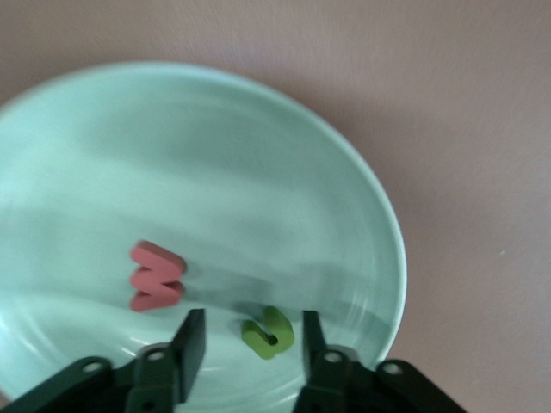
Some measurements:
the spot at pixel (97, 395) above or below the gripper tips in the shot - below
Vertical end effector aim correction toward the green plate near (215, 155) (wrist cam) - up
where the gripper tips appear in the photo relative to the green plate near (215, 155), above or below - below
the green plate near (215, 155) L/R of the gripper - left
